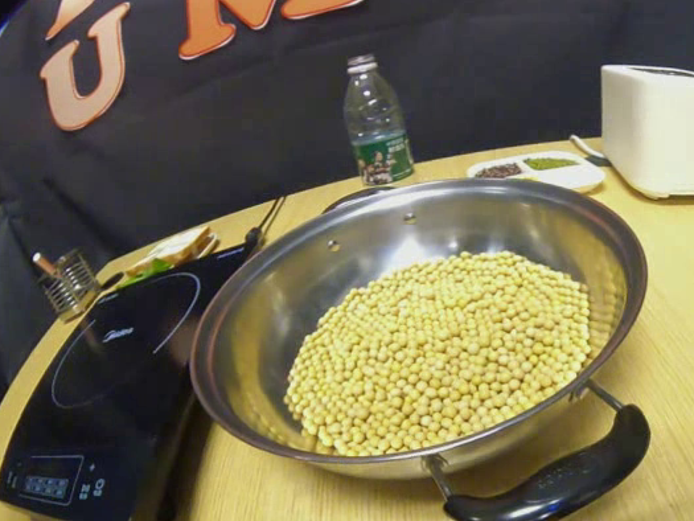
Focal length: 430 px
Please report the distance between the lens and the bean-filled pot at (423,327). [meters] It's roughly 0.247 m from the lens.
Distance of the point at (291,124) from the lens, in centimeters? Its depth is about 72.2 cm.
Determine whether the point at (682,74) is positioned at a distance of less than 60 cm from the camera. yes
